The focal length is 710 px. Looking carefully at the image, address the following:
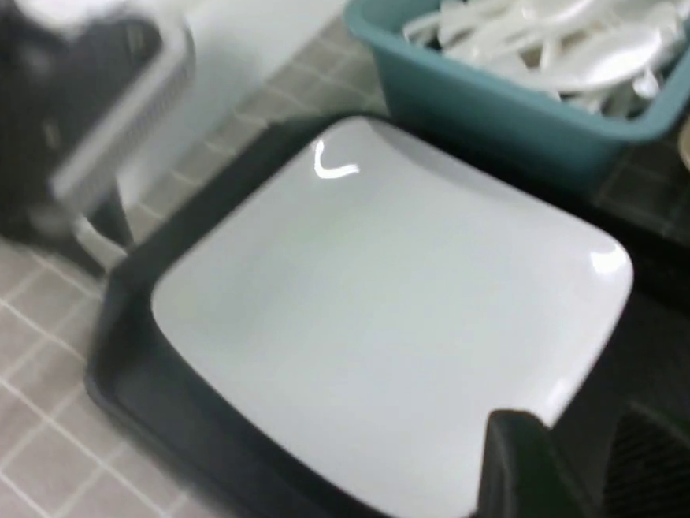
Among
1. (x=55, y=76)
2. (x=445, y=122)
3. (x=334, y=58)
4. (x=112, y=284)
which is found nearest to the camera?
(x=55, y=76)

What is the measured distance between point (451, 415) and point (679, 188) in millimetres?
255

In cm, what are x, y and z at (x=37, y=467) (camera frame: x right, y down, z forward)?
(-17.7, 12.0, 40.3)

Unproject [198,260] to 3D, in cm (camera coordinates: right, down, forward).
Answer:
(-9.7, 0.1, 47.1)

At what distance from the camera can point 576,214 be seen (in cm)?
50.1

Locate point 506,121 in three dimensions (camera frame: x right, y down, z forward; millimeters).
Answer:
(106, -90, 475)

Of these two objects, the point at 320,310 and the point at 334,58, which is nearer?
the point at 320,310

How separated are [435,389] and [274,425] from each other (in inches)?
3.80

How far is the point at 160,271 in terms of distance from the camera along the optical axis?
45.9 centimetres

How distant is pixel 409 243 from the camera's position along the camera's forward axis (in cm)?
49.1

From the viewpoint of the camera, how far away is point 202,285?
1.523 feet

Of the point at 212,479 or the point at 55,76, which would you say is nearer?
the point at 55,76

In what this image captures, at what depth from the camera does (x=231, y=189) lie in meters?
0.50

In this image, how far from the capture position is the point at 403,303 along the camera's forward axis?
18.24 inches

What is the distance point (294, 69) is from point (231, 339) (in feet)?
0.92

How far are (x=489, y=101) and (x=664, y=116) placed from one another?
0.337 ft

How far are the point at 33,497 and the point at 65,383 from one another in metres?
0.07

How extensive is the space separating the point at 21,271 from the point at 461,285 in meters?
0.30

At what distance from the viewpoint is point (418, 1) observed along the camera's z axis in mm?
569

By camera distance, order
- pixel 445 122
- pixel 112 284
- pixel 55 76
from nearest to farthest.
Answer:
pixel 55 76 → pixel 112 284 → pixel 445 122

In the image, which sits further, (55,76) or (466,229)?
(466,229)

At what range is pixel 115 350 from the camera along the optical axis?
0.44 metres

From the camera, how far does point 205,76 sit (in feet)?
1.70
